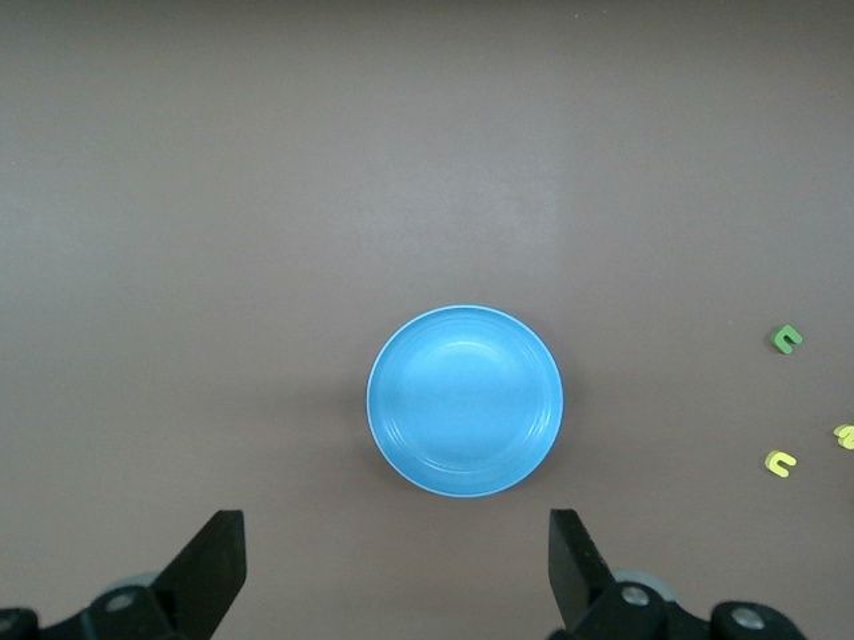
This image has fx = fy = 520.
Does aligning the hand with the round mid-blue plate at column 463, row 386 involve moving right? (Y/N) Y.
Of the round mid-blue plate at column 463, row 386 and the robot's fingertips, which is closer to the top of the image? The round mid-blue plate at column 463, row 386.
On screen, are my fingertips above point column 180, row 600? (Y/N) Y.
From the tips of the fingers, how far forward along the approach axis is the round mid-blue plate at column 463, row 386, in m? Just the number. 0.368
